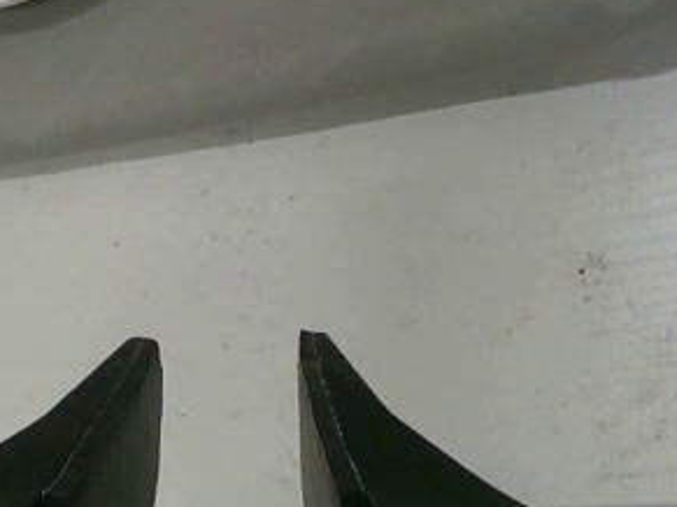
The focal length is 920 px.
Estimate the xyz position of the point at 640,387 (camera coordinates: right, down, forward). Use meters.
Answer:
(0.070, 0.031, 0.220)

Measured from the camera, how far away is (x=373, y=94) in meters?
0.260

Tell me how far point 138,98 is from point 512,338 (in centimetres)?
13.7

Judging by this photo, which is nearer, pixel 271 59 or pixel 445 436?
pixel 445 436

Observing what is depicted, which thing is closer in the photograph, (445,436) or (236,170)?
(445,436)

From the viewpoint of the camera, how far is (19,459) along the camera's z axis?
0.092 m

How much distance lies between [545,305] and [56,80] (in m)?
0.175

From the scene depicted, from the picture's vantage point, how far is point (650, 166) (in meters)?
0.229

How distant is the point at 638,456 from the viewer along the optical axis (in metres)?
0.217

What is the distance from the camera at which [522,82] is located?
0.806 feet

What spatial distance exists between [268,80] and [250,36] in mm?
16

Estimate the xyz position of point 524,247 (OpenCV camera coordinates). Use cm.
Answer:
(4.7, -0.2, 23.7)

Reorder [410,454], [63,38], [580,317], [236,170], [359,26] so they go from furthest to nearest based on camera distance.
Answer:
1. [63,38]
2. [236,170]
3. [359,26]
4. [580,317]
5. [410,454]

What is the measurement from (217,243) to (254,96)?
0.045m

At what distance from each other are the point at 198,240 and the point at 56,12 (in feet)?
0.322

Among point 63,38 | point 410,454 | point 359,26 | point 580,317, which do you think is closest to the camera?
point 410,454

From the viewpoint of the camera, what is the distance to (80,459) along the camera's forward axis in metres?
0.091

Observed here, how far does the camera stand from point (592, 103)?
23.7cm

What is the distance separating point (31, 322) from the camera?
30.2cm

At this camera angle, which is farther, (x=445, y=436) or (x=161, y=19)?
(x=161, y=19)

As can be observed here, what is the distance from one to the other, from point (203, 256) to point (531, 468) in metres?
0.113

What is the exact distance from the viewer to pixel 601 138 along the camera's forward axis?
9.23 inches

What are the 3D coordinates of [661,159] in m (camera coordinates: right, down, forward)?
(0.077, -0.023, 0.227)
